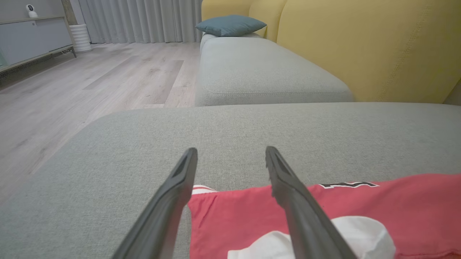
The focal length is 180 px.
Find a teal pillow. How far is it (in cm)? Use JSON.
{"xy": [232, 25], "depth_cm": 144.8}
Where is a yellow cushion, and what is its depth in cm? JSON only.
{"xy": [384, 43], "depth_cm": 53.3}
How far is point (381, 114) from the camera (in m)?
0.362
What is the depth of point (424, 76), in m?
0.512
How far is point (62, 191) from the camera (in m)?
0.212
